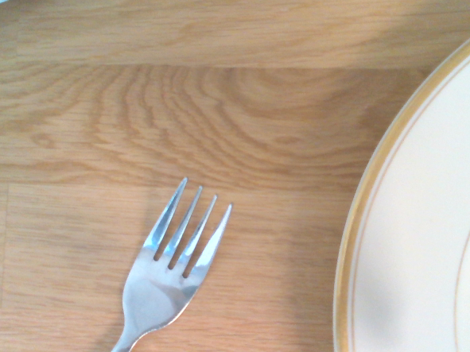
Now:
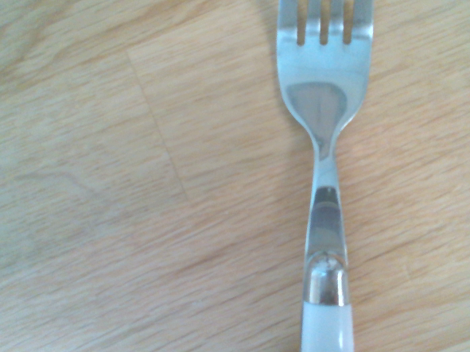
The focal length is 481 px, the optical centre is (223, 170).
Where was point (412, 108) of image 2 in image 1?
[180, 314]
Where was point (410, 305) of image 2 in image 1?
out of view
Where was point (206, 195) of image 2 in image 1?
[15, 310]
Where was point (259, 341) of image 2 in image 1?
out of view
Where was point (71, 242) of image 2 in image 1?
out of view
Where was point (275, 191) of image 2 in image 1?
[63, 329]
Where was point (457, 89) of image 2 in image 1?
[216, 316]
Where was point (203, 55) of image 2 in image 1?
[59, 211]
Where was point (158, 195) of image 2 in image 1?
out of view
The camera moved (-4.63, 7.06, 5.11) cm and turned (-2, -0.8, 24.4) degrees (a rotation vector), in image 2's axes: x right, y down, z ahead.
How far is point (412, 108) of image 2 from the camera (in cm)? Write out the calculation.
Match in image 1: (180, 314)
Lens distortion: small
Corrected for the turn = (180, 314) rotated by (2, 0.8, -24.4) degrees = (246, 300)
Shift in y = 300 - 108 = 192 px
Pixels from centre = 300 - 170 = 130 px
Depth = (focal length × move down - pixels from centre × move ahead) / shift = (481 × 7.06 - 130 × 5.11) / 192 = (3395.86 - 664.3) / 192 = 2731.56 / 192 = 14.2 cm
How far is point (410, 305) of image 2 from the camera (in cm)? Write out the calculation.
Match in image 1: out of view, so can't triangulate
Estimated depth ≈ 14.4 cm
